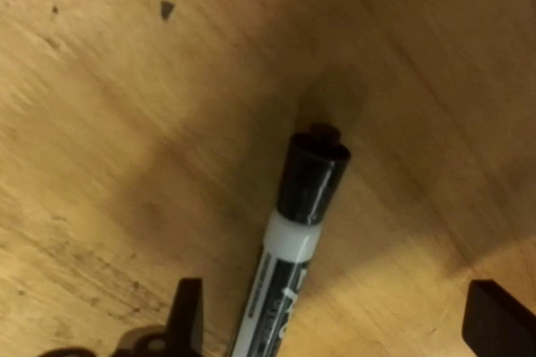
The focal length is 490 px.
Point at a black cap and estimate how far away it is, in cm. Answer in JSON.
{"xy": [317, 156], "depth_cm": 13.6}
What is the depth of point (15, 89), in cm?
13.5
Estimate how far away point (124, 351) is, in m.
0.12
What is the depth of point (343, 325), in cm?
19.6
